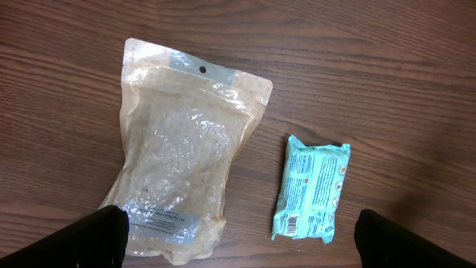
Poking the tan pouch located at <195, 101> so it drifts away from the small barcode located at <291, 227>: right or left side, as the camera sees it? right
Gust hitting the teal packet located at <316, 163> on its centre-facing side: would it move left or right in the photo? right
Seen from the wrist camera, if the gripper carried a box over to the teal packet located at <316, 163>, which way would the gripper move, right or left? right
